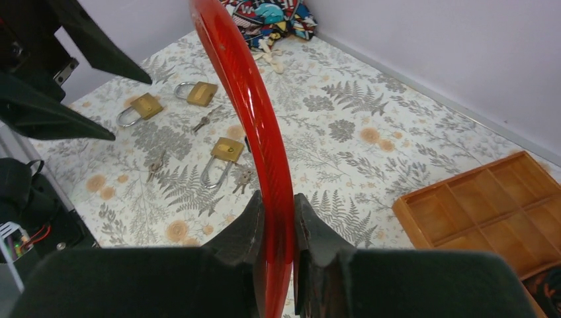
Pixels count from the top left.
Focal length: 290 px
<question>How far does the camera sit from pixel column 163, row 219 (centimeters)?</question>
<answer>53.1cm</answer>
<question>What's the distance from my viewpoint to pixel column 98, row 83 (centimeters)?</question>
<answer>76.2cm</answer>
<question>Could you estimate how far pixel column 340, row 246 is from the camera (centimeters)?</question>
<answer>7.9cm</answer>
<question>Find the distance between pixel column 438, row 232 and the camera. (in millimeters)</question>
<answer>489mm</answer>
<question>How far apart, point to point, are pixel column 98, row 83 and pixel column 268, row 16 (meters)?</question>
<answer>0.490m</answer>
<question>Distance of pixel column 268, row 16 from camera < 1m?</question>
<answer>Yes</answer>
